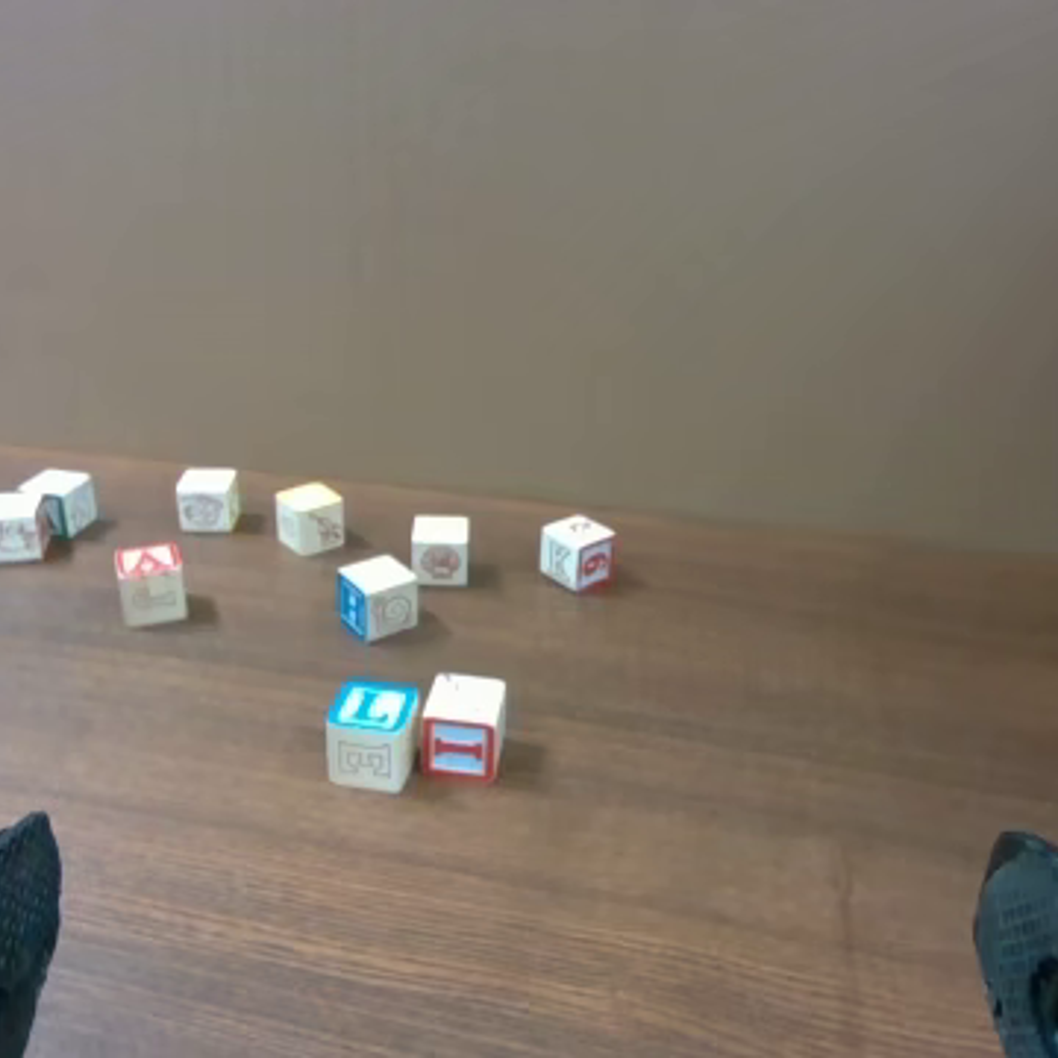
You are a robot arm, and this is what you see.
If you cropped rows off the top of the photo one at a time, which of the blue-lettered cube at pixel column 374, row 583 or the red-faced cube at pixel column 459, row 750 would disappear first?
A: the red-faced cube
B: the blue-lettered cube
B
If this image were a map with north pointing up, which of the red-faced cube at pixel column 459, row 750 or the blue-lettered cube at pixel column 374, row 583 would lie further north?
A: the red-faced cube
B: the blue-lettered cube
B
